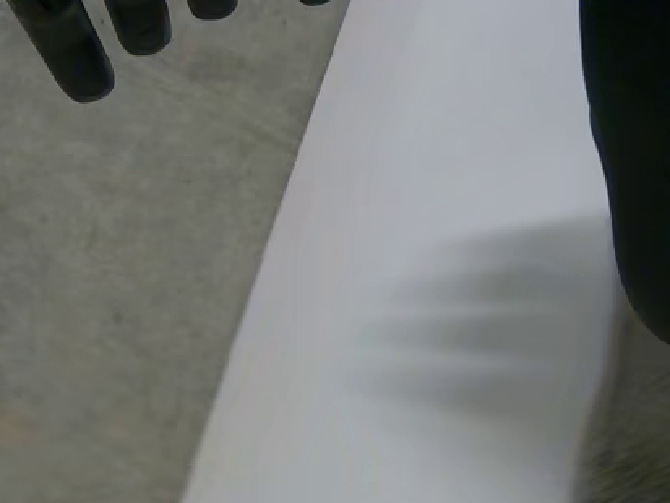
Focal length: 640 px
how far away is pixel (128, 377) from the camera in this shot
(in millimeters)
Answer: 520 mm.
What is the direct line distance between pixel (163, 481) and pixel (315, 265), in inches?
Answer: 8.8 in.
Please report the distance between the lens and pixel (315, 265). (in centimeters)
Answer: 47.3 cm.
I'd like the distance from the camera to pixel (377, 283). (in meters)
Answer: 0.386 m.
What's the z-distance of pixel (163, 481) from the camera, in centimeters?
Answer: 52.4 cm.
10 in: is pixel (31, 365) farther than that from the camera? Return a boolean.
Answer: True
